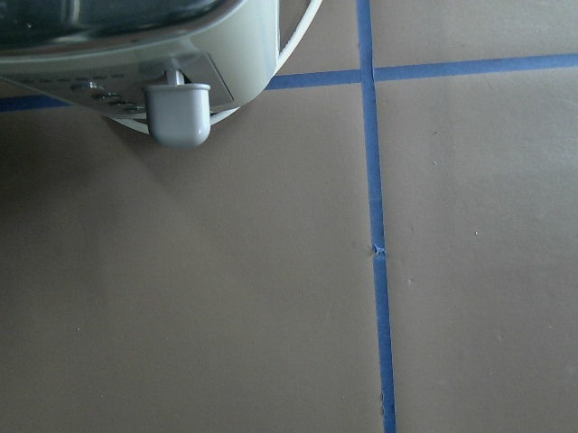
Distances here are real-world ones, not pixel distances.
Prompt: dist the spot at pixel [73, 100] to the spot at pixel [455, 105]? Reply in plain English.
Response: roughly 0.260 meters

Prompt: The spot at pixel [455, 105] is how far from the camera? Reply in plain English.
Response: It's 0.319 meters away.

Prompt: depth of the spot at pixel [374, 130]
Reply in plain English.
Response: Approximately 0.319 meters.

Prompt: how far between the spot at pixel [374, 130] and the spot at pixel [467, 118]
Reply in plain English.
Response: That's roughly 0.072 meters.

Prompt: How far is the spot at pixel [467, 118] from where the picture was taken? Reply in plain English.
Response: Estimated at 0.320 meters.

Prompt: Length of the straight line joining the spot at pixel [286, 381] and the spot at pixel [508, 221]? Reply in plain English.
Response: About 0.215 meters apart.

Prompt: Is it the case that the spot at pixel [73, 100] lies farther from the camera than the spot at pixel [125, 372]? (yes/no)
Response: No

